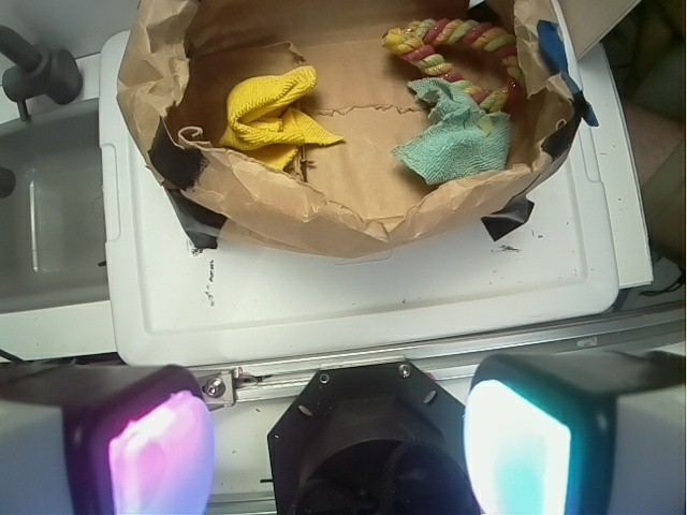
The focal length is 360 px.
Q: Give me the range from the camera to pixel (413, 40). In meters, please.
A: approximately 0.247 meters
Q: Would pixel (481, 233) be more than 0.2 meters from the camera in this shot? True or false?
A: true
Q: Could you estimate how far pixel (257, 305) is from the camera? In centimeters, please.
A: approximately 27.3 centimeters
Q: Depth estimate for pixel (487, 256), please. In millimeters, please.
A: approximately 272 millimeters
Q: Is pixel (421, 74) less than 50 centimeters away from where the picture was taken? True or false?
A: true
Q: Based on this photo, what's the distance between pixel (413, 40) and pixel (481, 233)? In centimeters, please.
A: approximately 15.1 centimeters
